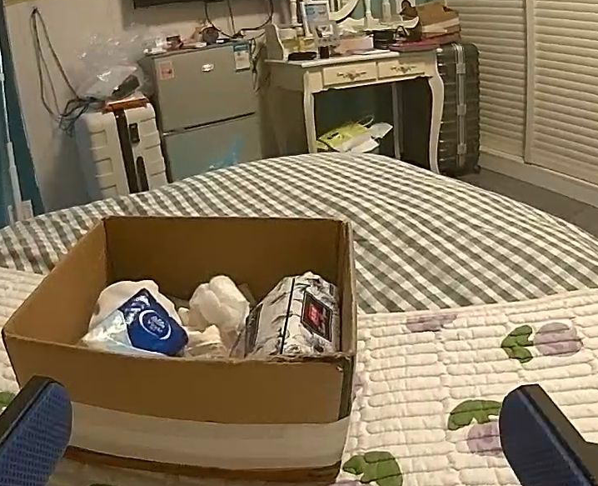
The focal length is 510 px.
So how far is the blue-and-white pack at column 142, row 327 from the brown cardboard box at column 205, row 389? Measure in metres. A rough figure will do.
0.09m

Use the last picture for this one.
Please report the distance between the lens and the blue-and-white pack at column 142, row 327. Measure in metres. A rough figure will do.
0.35m

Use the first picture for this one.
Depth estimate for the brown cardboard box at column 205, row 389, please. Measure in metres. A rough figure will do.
0.27m

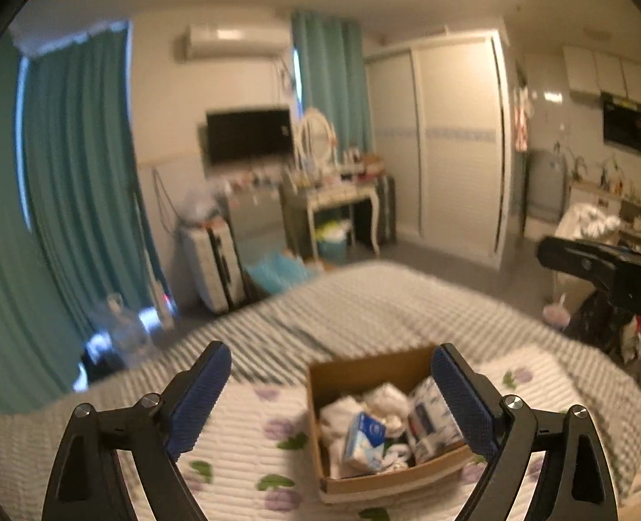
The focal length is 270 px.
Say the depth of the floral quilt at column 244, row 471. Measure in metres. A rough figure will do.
0.29m

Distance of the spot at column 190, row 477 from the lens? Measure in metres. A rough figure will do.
0.26m

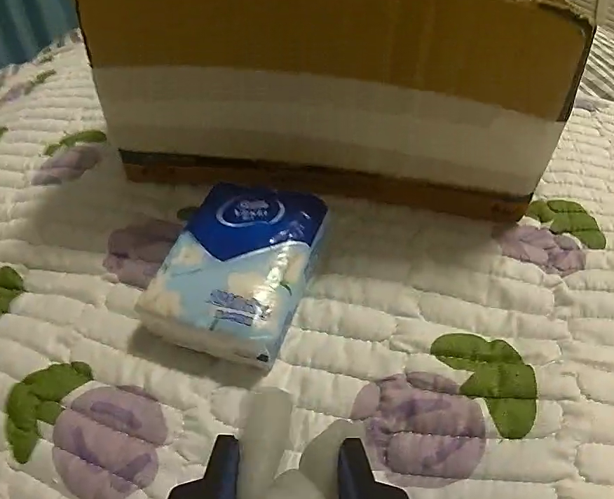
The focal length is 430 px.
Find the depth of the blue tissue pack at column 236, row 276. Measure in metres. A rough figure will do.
0.15m

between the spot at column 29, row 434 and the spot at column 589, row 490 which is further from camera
The spot at column 29, row 434

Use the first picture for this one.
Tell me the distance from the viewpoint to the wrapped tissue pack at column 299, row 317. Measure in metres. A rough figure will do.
0.33m

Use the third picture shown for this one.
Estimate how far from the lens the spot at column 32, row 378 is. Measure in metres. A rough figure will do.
0.14m

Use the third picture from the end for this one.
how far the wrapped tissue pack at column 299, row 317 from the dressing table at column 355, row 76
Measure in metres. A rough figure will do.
1.97m

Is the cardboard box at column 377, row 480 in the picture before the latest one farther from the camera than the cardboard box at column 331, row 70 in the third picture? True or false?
True

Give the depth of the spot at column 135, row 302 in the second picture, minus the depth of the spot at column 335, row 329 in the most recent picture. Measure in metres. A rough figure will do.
1.59m

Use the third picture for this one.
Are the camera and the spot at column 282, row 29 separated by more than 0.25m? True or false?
False

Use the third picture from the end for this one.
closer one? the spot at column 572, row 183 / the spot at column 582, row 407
The spot at column 582, row 407

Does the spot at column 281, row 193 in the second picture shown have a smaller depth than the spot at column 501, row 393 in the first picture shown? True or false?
False

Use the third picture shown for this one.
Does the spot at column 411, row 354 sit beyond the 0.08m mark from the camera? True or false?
True

